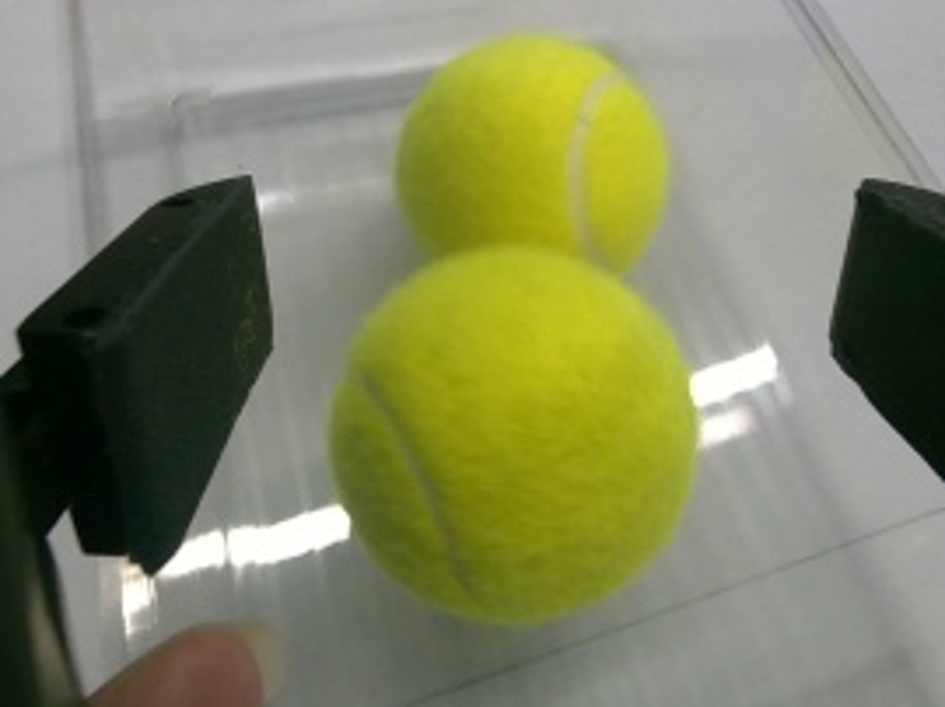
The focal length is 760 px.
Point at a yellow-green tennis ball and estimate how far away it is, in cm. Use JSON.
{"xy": [533, 159], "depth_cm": 16.6}
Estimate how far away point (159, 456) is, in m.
0.076
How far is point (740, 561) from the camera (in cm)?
18.2
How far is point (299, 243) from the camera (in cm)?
21.5
